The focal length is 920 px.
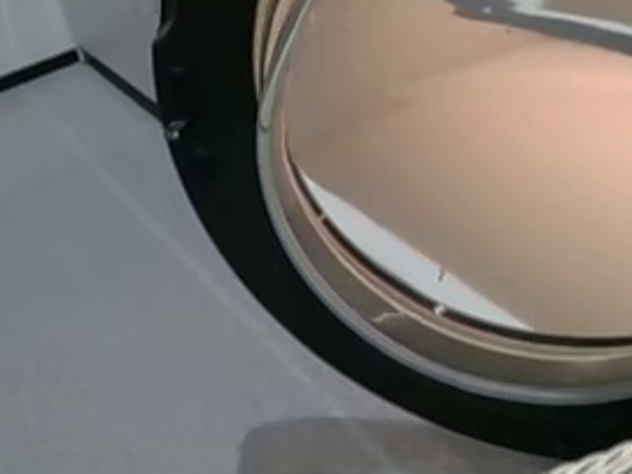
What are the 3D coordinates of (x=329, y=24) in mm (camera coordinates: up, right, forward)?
(90, 6, 392)

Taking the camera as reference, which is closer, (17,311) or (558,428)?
(558,428)

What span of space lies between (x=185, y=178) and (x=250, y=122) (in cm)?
6.2

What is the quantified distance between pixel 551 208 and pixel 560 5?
91 millimetres

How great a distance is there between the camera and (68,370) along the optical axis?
3.246ft

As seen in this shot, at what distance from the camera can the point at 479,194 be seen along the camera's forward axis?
41.7 centimetres

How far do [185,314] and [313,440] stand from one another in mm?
257

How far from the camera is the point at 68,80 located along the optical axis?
1.663 meters

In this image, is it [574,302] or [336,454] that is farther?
[336,454]

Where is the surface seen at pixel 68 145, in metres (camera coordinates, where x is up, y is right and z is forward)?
(0.146, -0.397, 1.444)

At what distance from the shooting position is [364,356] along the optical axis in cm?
48.7

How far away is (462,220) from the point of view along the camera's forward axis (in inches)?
16.73

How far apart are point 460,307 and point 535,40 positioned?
13.4 centimetres

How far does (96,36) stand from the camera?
5.165 ft

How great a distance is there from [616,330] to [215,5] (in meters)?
0.242

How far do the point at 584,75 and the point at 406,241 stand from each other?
0.110 m

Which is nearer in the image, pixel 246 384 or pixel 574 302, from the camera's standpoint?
pixel 574 302

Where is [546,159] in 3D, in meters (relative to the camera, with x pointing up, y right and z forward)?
(0.033, 0.098, 0.401)

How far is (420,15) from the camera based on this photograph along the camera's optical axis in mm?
380

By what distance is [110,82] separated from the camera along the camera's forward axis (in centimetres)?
159.5

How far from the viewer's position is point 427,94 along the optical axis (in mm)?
398
